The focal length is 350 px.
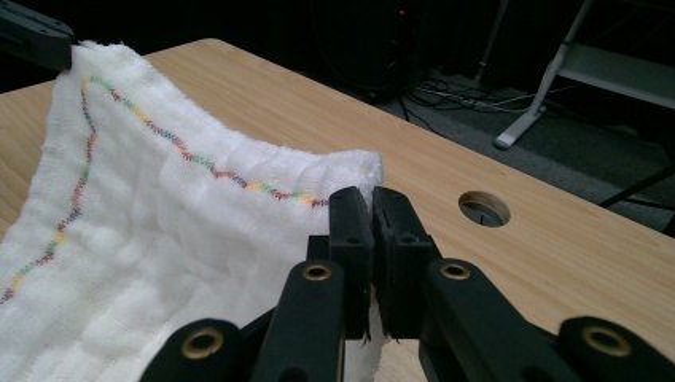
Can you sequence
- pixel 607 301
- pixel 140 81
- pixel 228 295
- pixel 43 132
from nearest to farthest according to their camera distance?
pixel 228 295, pixel 140 81, pixel 607 301, pixel 43 132

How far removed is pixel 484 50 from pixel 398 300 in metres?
2.190

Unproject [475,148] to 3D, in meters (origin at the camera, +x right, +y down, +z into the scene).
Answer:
(0.632, -0.192, 1.580)

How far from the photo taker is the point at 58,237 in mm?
216

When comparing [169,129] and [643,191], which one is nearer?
[169,129]

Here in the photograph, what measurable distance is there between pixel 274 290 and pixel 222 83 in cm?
41.1

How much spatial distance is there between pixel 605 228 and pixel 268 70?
0.476m

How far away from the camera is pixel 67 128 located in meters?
0.218

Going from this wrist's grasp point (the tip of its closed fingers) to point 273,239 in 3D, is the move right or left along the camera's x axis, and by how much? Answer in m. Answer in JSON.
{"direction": "left", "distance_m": 0.038}

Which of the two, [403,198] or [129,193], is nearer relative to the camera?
[403,198]

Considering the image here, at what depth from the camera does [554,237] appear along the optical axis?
315 millimetres

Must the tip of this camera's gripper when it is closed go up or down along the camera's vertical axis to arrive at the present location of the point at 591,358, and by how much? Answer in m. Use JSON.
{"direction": "down", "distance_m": 0.018}

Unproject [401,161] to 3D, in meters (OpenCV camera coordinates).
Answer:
(0.073, -0.033, 0.387)

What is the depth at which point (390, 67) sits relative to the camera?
1.688 metres

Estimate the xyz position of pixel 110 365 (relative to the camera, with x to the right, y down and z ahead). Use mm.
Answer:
(-128, 99, 194)

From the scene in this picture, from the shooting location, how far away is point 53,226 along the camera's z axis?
0.218 metres

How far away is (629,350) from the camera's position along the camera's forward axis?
51 millimetres

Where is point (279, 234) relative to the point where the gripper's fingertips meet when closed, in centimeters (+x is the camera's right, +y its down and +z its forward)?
(-3.5, 1.3, 4.5)

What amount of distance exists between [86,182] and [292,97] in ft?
0.999

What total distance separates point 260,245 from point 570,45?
182.1 centimetres

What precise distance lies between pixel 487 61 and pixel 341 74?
33.18 inches

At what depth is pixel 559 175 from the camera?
1.469 meters

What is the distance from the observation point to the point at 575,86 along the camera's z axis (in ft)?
5.941

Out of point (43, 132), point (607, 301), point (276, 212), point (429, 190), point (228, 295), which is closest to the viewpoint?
point (276, 212)

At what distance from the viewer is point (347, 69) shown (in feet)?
5.573

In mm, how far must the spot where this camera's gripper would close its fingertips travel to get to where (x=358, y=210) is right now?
22

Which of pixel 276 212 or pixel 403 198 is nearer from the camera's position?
pixel 403 198
